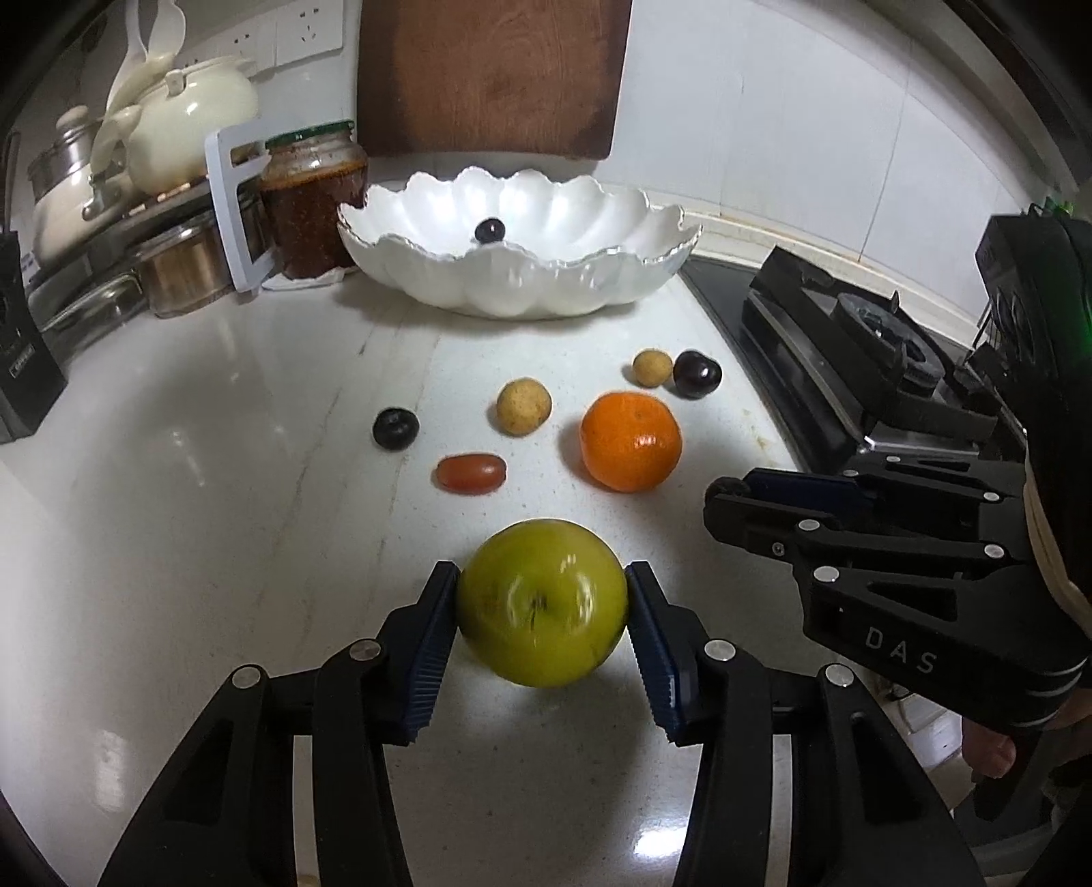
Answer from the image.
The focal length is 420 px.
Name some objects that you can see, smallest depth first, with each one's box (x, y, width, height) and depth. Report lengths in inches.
orange tangerine: [580, 392, 102, 101]; 6.5 in
dark cherry: [373, 407, 47, 45]; 7.3 in
black gas stove: [681, 248, 343, 226]; 8.7 in
dark cherry: [673, 350, 50, 49]; 8.7 in
glass jar: [260, 121, 108, 158]; 9.5 in
dark cherry: [474, 218, 32, 26]; 13.4 in
white scalloped bowl: [339, 167, 362, 152]; 14.2 in

